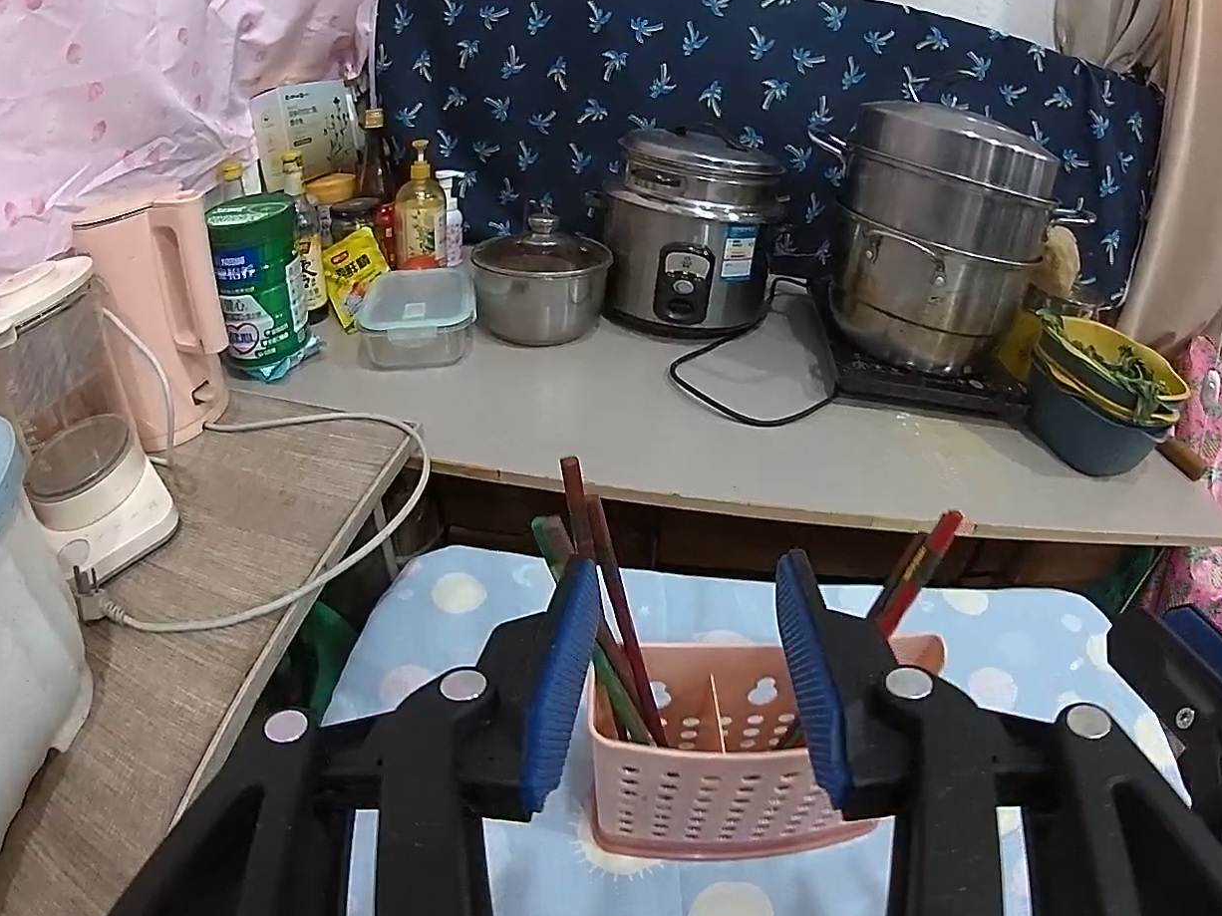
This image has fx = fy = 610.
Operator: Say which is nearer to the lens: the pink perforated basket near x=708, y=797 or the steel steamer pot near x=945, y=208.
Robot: pink perforated basket
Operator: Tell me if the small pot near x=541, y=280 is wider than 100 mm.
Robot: yes
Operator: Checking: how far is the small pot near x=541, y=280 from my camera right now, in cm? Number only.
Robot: 72.8
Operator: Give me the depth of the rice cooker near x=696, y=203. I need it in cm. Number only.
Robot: 73.6
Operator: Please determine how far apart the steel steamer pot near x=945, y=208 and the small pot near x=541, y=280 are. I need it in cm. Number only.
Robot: 48.8
